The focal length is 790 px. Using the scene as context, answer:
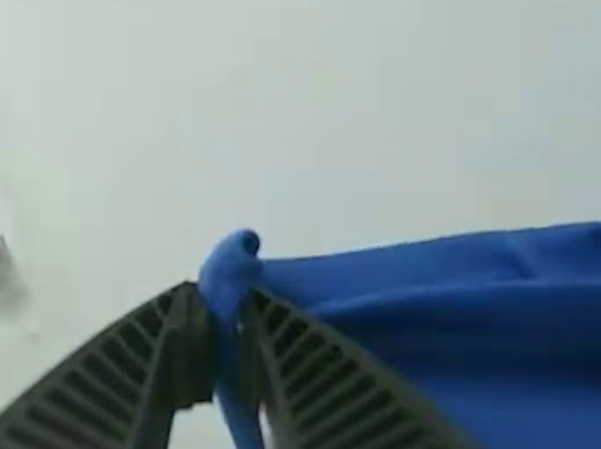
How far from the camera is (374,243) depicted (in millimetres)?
562

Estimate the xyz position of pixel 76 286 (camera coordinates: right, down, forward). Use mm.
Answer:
(-169, 47, 600)

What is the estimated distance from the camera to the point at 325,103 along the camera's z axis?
528 millimetres

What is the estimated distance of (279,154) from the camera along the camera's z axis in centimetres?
54.3

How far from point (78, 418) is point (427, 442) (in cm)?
4.2

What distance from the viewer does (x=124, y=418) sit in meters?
0.10

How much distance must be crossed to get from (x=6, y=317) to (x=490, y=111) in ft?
1.29

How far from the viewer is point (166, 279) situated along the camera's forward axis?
1.933 ft

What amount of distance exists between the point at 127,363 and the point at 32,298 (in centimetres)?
52.8

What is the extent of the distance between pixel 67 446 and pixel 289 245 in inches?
18.67

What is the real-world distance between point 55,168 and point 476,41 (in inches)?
11.96

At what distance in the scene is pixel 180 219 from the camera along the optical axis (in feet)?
1.87

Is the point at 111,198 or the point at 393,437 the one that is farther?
the point at 111,198

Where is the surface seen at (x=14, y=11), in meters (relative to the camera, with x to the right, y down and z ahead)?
(-0.193, -0.144, 0.525)

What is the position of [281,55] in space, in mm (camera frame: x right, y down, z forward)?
(-13, -112, 519)

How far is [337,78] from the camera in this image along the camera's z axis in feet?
1.71

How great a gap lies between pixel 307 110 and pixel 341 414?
43.9 centimetres

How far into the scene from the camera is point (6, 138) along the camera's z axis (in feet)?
1.84

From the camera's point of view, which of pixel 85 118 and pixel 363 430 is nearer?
pixel 363 430

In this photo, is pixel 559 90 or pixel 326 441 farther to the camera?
pixel 559 90

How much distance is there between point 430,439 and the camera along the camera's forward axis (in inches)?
3.78
